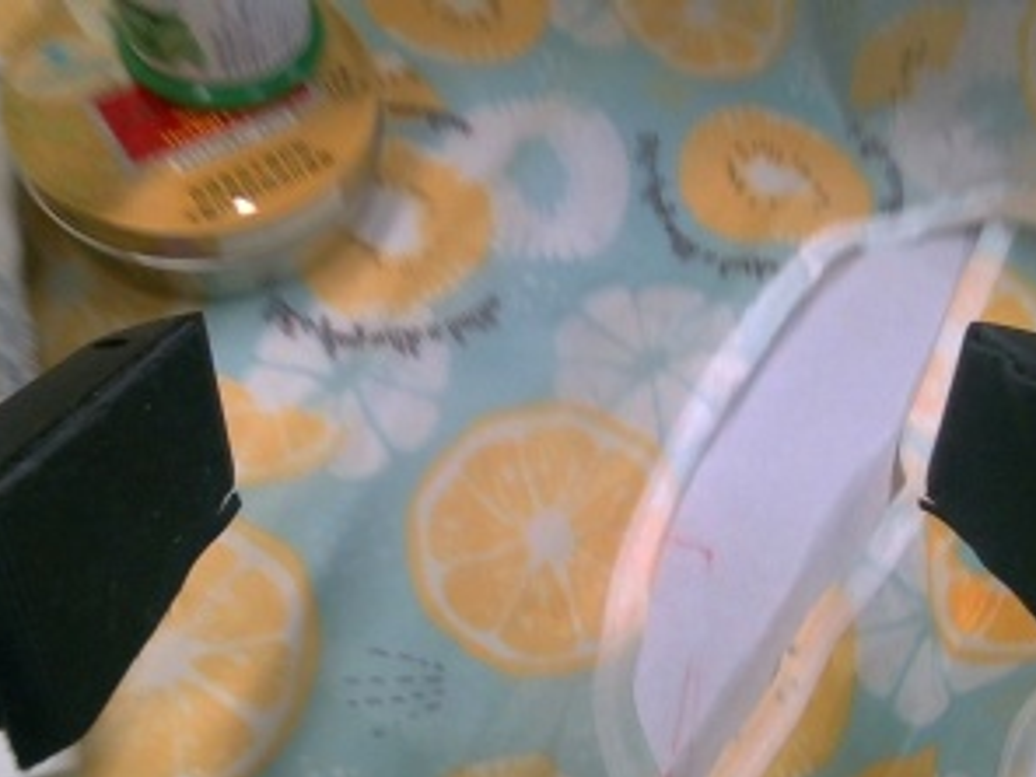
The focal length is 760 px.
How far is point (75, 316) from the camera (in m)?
0.149
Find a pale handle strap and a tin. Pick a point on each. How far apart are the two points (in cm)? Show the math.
Pale handle strap: pixel (764, 579), depth ≈ 14.8 cm
Tin: pixel (208, 173), depth ≈ 14.0 cm
Difference in the image plane ≈ 13.0 cm
Depth difference = 14.8 - 14.0 = 0.8 cm
Total distance = √(difference in the image plane² + depth difference²) = √(13.0² + 0.8²) = 13.0 cm
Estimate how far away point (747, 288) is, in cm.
17.3
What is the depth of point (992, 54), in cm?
16.7
